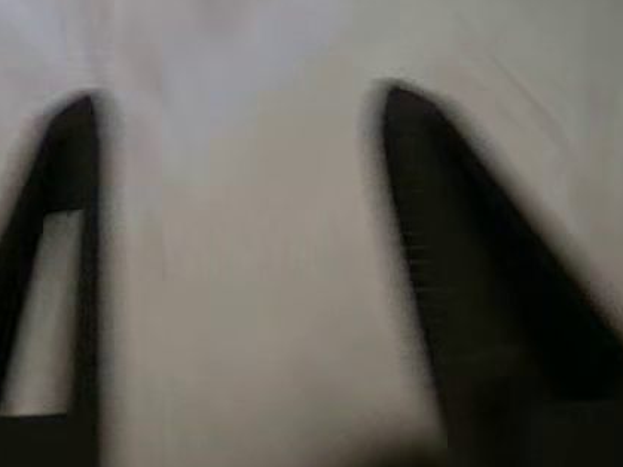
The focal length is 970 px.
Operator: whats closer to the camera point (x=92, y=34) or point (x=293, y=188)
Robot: I'd say point (x=92, y=34).
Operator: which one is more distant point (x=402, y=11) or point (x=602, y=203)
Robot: Point (x=602, y=203) is farther.
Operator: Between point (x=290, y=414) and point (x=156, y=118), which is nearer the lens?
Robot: Point (x=156, y=118), by the look of it.
